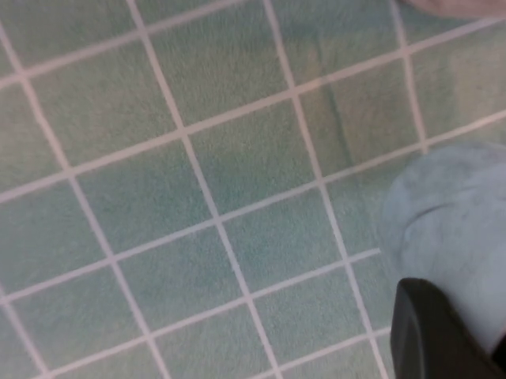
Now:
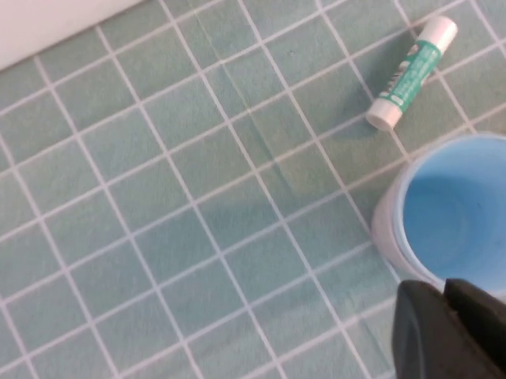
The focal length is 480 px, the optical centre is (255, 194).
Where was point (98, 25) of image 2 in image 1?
out of view
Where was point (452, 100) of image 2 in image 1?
out of view
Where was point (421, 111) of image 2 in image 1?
out of view
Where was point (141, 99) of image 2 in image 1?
out of view
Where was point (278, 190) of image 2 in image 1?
out of view
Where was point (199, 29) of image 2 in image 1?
out of view
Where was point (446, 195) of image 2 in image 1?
out of view
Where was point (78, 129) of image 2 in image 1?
out of view
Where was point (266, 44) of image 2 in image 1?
out of view
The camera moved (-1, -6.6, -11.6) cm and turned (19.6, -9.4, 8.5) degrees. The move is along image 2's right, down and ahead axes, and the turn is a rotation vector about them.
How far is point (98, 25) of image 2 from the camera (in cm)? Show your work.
Same point in image 1: out of view, so can't triangulate
Estimated depth ≈ 34.8 cm
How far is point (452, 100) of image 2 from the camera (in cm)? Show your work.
Same point in image 1: out of view, so can't triangulate
Estimated depth ≈ 33.3 cm
